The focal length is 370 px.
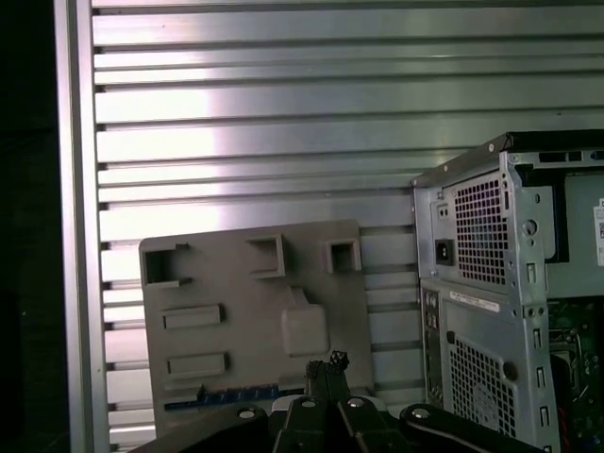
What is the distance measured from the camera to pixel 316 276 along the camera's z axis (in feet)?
1.221

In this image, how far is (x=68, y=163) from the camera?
36.7 centimetres

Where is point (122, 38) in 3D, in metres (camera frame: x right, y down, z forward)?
(-0.183, -0.196, 0.376)

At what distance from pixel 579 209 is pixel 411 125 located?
195mm

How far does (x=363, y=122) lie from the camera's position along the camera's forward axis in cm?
38.6

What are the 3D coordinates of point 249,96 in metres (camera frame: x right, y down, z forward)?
(-0.054, -0.137, 0.381)

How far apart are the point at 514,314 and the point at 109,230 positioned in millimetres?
356

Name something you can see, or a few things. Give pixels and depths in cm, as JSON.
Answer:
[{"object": "PC case", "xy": [481, 284], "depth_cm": 28.3}, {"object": "table", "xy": [284, 142], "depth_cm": 38.1}, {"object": "grey block", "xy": [246, 312], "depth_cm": 36.6}]

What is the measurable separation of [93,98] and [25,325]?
1.081m

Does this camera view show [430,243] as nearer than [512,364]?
No

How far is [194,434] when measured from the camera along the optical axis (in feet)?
0.304

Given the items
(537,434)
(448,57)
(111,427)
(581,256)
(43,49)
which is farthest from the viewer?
(43,49)

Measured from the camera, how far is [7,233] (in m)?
1.141

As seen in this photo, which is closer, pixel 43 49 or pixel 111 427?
pixel 111 427

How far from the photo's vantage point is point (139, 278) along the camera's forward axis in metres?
0.369

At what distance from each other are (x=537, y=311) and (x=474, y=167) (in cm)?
10.8

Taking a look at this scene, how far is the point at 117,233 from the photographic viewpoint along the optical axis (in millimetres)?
370

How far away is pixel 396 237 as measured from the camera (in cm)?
38.4
